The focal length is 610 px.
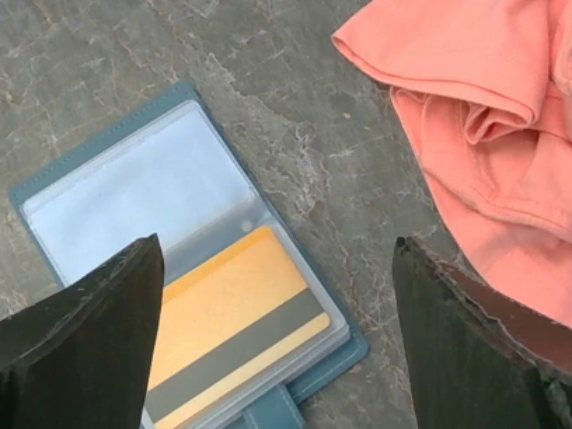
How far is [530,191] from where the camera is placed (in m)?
0.26

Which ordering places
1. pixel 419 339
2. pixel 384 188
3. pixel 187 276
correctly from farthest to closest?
pixel 384 188, pixel 187 276, pixel 419 339

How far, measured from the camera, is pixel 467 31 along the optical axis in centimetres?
27.3

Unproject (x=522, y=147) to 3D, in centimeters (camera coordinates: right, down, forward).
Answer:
(10.7, -3.0, 27.4)

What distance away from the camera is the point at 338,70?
1.002ft

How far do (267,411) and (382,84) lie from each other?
0.17 meters

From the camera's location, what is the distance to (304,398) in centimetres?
27.4

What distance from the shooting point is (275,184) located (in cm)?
29.4

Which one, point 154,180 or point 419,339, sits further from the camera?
point 154,180

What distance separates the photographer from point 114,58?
30.9 centimetres

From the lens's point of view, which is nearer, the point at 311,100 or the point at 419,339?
the point at 419,339

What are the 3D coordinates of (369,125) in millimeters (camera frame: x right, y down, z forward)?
(41, -44, 299)

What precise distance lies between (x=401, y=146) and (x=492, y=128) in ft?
0.15

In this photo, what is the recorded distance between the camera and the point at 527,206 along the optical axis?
0.849 feet

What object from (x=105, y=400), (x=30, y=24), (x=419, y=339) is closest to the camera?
(x=105, y=400)

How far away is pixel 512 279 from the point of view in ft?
0.91

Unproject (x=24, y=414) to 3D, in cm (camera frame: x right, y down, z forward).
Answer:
(-3.0, 2.3, 7.1)

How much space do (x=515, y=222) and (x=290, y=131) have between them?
0.370 feet

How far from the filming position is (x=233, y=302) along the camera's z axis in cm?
26.7

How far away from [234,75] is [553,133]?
0.15 meters

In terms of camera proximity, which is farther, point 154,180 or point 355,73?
point 355,73

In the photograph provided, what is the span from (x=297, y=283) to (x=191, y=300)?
0.05m

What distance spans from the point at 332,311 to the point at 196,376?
6.4 centimetres
